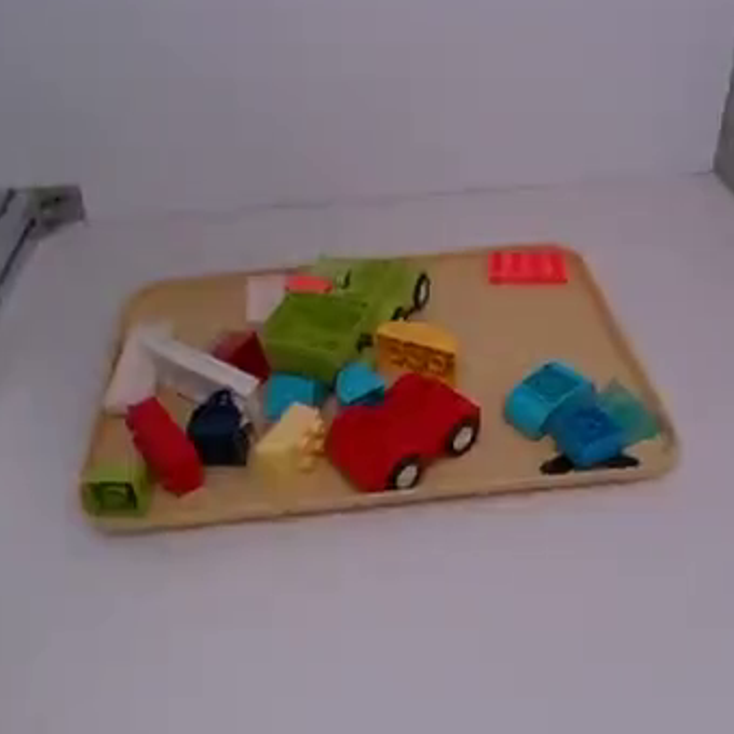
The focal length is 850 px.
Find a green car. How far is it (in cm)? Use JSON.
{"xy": [376, 288], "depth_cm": 65.7}
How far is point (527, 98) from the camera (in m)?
0.79
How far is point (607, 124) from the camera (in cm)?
81.1
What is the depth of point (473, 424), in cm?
54.3
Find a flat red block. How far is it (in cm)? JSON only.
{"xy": [527, 264], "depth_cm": 71.3}
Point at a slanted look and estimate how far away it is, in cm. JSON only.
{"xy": [417, 348], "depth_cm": 59.2}
